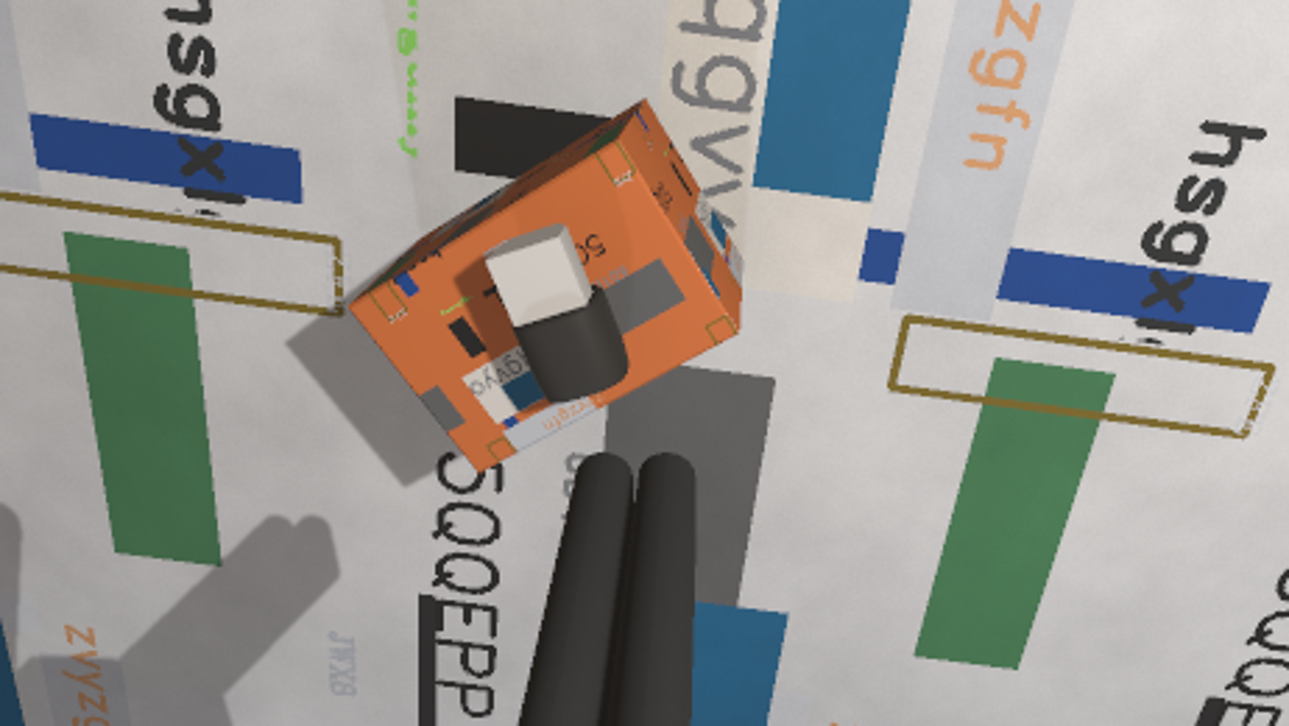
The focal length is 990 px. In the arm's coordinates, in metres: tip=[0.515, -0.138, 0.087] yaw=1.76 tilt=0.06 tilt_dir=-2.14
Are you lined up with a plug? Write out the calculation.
Plug: pixel (559, 316)
Spot straight below the gripper: (688, 266)
Offset right in the picture ≈ -0.027 m
Offset up in the picture ≈ -0.006 m
Picture right, in the arm's axes = (cos(yaw), sin(yaw)) = (cos(1.76), sin(1.76)) = (-0.188, 0.982)
Picture up, in the arm's axes = (-sin(yaw), cos(yaw)) = (-0.982, -0.188)
Move = offset right · picture right + offset up · picture up = -0.027 · (-0.188, 0.982) + (-0.006) · (-0.982, -0.188) = (0.011, -0.025) m
Goal = tip + move = (0.515, -0.138) + (0.011, -0.025) = (0.526, -0.163) m
Length of the move = √(0.011² + (-0.025)²) = 0.027 m
Lined up (within 0.02 m)? 0.027 ≥ 0.02, so no
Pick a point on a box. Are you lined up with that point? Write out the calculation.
Box: pixel (620, 247)
Spot straight below the gripper: (688, 266)
Offset right in the picture ≈ -0.016 m
Offset up in the picture ≈ 0.004 m
Picture right, in the arm's axes = (cos(yaw), sin(yaw)) = (cos(1.76), sin(1.76)) = (-0.188, 0.982)
Picture up, in the arm's axes = (-sin(yaw), cos(yaw)) = (-0.982, -0.188)
Move = offset right · picture right + offset up · picture up = -0.016 · (-0.188, 0.982) + 0.004 · (-0.982, -0.188) = (-0.001, -0.016) m
Goal = tip + move = (0.515, -0.138) + (-0.001, -0.016) = (0.514, -0.154) m
Length of the move = √((-0.001)² + (-0.016)²) = 0.016 m
Lined up (within 0.02 m)? 0.016 < 0.02, so yes
